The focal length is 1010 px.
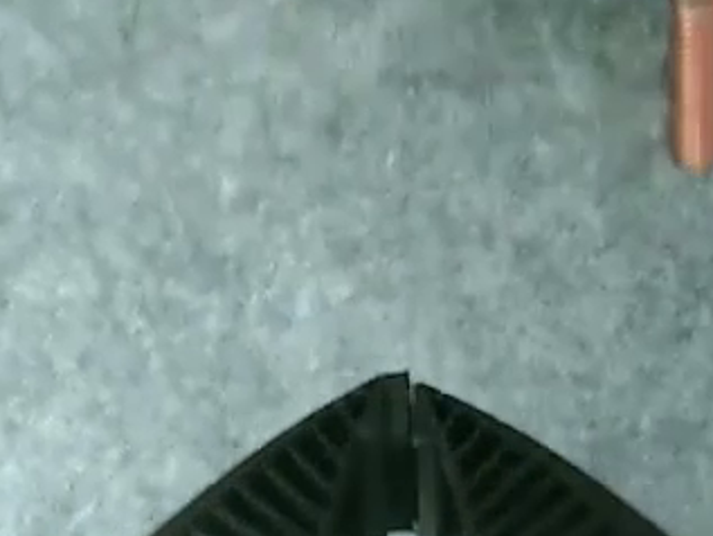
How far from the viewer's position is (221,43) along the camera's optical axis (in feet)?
0.622

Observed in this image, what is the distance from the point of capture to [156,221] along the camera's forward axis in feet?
0.660

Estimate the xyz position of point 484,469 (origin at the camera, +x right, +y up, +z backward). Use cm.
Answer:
(1.4, -2.2, -11.0)

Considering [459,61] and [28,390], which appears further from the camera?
[28,390]

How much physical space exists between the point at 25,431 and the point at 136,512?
2.8cm

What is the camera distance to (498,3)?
0.182 m

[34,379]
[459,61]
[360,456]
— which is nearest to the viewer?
[360,456]

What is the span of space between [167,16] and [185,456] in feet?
0.288

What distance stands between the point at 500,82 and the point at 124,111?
2.77 inches

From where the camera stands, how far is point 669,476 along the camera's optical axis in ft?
0.673

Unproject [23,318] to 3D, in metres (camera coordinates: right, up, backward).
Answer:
(-0.065, -0.010, -0.210)

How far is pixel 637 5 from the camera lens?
179 mm

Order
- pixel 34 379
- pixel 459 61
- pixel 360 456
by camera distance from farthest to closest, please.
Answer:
pixel 34 379
pixel 459 61
pixel 360 456

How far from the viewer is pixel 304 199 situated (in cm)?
19.7

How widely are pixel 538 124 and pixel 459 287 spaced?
0.116 ft

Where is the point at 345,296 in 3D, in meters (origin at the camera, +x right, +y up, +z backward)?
(-0.002, -0.006, -0.201)

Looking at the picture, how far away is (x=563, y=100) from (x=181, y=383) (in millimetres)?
95

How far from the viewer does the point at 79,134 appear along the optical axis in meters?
0.198

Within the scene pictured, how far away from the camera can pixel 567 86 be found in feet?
0.605

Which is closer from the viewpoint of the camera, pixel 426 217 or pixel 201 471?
pixel 426 217

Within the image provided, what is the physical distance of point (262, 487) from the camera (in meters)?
0.111

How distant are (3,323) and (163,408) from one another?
0.115 ft
